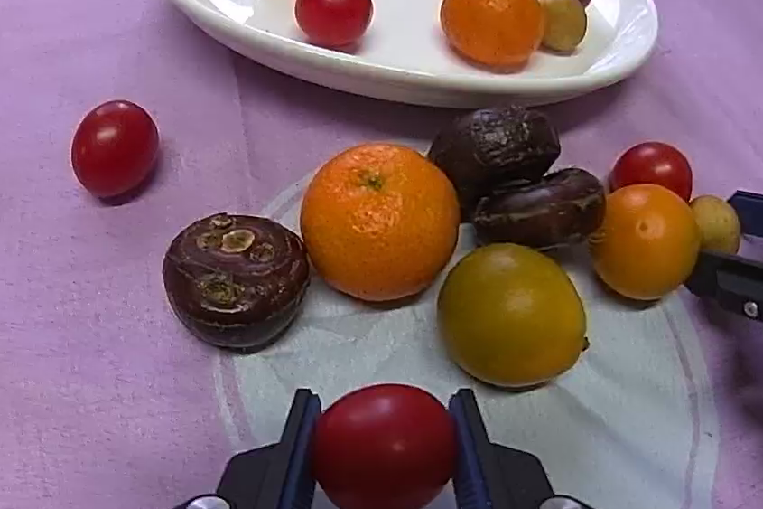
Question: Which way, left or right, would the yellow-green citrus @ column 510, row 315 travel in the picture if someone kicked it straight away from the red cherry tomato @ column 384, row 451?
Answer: right

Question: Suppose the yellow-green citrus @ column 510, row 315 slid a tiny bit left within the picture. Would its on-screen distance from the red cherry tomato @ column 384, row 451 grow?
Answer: no

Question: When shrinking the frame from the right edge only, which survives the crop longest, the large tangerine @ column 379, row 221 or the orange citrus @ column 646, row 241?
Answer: the large tangerine

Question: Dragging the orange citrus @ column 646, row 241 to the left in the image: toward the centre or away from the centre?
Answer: toward the centre

